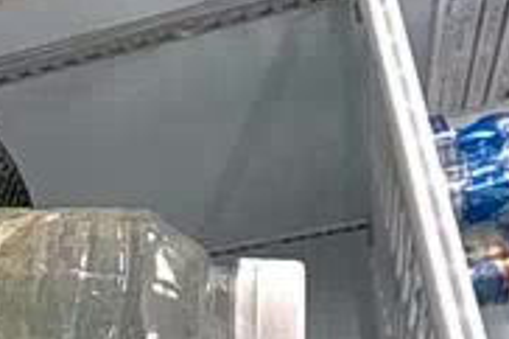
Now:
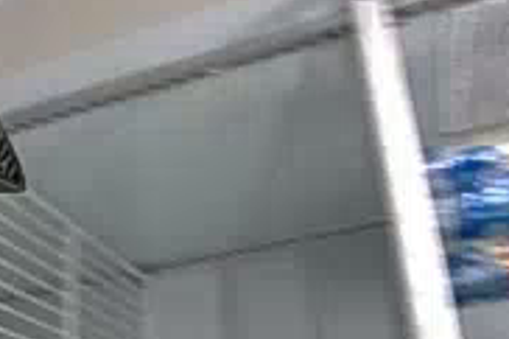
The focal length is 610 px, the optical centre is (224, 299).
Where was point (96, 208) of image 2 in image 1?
[46, 200]
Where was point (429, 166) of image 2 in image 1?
[440, 136]
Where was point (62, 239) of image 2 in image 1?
hidden
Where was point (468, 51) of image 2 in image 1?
[464, 28]
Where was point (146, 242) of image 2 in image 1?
hidden
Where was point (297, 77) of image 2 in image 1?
[278, 48]
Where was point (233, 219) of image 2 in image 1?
[198, 219]
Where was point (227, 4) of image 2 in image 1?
out of view
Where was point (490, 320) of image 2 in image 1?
hidden
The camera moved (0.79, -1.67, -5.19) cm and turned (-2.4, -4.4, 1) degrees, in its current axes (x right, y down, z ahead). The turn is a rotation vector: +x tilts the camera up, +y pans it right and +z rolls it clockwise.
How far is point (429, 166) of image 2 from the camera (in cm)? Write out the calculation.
Same point in image 1: (440, 136)
Lens distortion: small
With the camera's turn undone = (440, 136) rotated by (2.4, 4.4, -1) degrees = (494, 98)
Shift in y = 98 - 166 = -68 px
Pixels from centre = 98 - 299 = -201 px
Depth = (focal length * move down - pixels from centre * move ahead) / shift = (610 * (-1.67) - (-201) * (-5.19)) / (-68) = (-1018.7 - 1043.19) / (-68) = -2061.89 / (-68) = 30.3 cm
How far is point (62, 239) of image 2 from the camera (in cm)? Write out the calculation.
Same point in image 1: hidden, so can't triangulate
Estimated depth ≈ 53.4 cm
